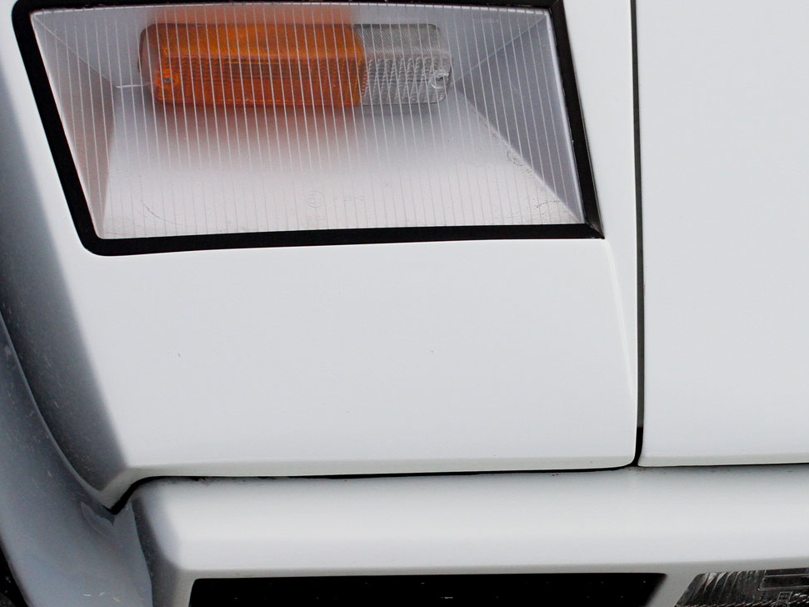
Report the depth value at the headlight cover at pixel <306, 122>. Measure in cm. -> 121.5 cm.
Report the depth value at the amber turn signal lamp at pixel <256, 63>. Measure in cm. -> 120.4 cm.
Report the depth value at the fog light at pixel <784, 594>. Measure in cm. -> 126.5 cm.
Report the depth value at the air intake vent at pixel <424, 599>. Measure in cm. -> 119.0 cm.
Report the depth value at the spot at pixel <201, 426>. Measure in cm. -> 112.7 cm.
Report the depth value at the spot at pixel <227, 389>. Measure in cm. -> 113.0 cm.
